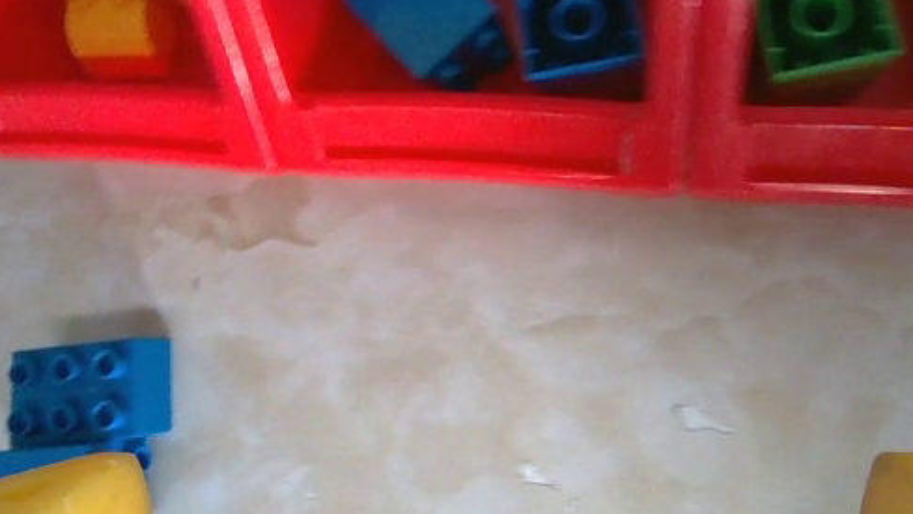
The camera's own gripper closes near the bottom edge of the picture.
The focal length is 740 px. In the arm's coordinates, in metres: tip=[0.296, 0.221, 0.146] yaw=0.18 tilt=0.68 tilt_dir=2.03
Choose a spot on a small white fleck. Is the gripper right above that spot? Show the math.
Small white fleck: at (699, 415)
Going straight down, the gripper lands at: (602, 415)
Offset right in the image ≈ 0.028 m
Offset up in the image ≈ 0.000 m
Image right, in the arm's axes = (cos(yaw), sin(yaw)) = (cos(0.18), sin(0.18)) = (0.984, 0.179)
Image up, in the arm's axes = (-sin(yaw), cos(yaw)) = (-0.179, 0.984)
Move = offset right × image right + offset up × image up = 0.028 × (0.984, 0.179) + 0.000 × (-0.179, 0.984) = (0.028, 0.005) m
New position = tip + move = (0.296, 0.221) + (0.028, 0.005) = (0.324, 0.226) m
Distance to move = √(0.028² + 0.005²) = 0.028 m
Lined up (within 0.02 m)? 0.028 ≥ 0.02, so no
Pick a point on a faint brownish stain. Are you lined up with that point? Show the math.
Faint brownish stain: at (251, 212)
Going straight down, the gripper lands at: (602, 415)
Offset right in the image ≈ -0.121 m
Offset up in the image ≈ 0.069 m
Image right, in the arm's axes = (cos(yaw), sin(yaw)) = (cos(0.18), sin(0.18)) = (0.984, 0.179)
Image up, in the arm's axes = (-sin(yaw), cos(yaw)) = (-0.179, 0.984)
Move = offset right × image right + offset up × image up = -0.121 × (0.984, 0.179) + 0.069 × (-0.179, 0.984) = (-0.131, 0.046) m
New position = tip + move = (0.296, 0.221) + (-0.131, 0.046) = (0.165, 0.267) m
Distance to move = √((-0.131)² + 0.046²) = 0.139 m
Lined up (within 0.02 m)? 0.139 ≥ 0.02, so no
